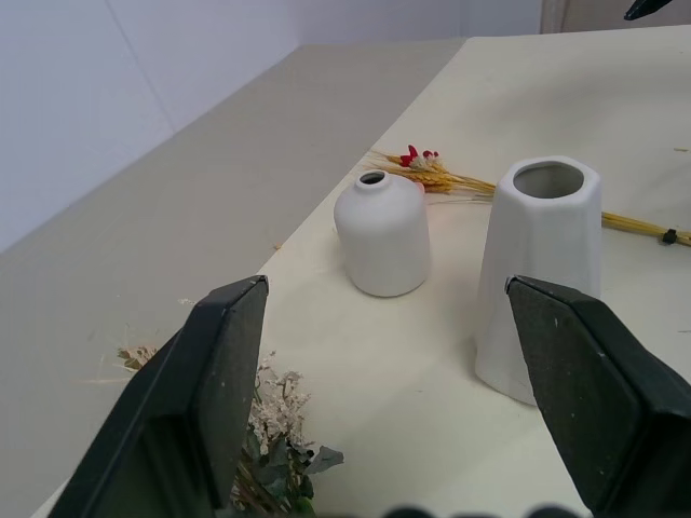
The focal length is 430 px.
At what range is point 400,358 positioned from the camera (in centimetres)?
30.4

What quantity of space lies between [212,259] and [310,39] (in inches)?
29.05

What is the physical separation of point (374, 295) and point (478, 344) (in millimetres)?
113

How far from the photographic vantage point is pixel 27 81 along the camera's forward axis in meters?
0.544

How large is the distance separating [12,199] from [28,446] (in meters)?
0.391

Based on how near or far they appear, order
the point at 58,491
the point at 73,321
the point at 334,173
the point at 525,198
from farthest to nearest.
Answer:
the point at 334,173 → the point at 73,321 → the point at 58,491 → the point at 525,198

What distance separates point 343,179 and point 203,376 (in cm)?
44.8

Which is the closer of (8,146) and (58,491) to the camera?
(58,491)

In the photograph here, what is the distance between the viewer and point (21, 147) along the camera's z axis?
556mm

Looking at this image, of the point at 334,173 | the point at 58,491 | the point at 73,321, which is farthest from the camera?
the point at 334,173

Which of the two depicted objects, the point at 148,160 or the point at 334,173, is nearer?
the point at 334,173

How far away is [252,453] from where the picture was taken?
8.89 inches

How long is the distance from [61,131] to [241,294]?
2.175 feet

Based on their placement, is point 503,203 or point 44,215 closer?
point 503,203

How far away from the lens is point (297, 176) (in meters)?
0.526

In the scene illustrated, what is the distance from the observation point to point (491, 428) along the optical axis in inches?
9.97

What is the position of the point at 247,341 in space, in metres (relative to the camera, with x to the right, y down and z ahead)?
(-0.020, 0.016, 0.086)

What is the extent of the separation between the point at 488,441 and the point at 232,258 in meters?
0.293

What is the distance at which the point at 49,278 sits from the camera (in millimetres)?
485

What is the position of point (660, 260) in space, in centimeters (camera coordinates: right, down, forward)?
(23.5, -0.2, 31.0)

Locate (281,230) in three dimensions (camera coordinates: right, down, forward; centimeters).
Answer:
(-6.7, -3.5, 45.3)

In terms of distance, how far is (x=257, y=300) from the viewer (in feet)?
0.308

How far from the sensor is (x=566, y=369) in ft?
0.252
